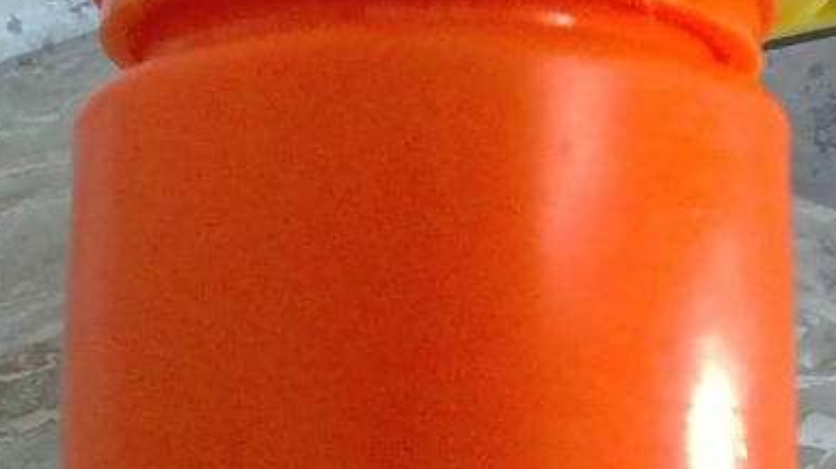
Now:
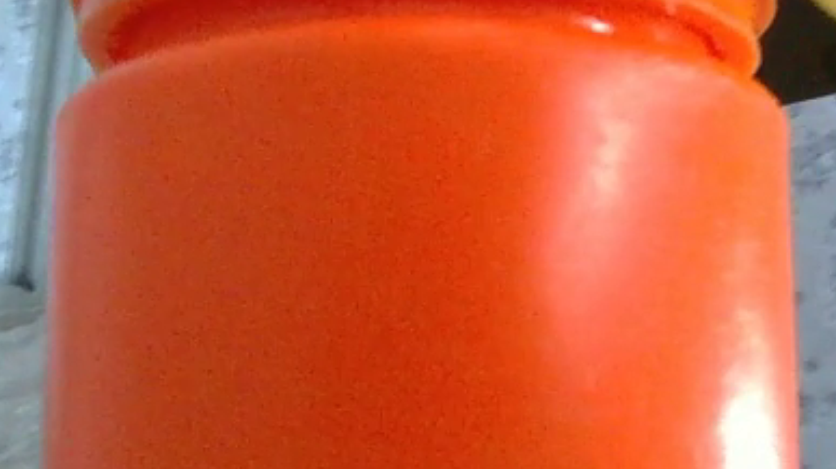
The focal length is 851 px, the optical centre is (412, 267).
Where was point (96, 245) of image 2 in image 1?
moved
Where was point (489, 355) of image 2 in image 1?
moved
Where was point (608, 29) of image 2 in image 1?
moved
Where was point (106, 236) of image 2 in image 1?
moved
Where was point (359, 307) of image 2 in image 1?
moved
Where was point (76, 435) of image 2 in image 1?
moved
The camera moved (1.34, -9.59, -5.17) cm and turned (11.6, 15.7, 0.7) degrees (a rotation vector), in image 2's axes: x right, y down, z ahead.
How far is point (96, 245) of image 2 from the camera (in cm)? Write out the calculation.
Match in image 1: it moved, so can't triangulate
Depth ≈ 5.2 cm
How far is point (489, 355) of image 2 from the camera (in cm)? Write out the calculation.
Match in image 1: it moved, so can't triangulate
Depth ≈ 4.7 cm
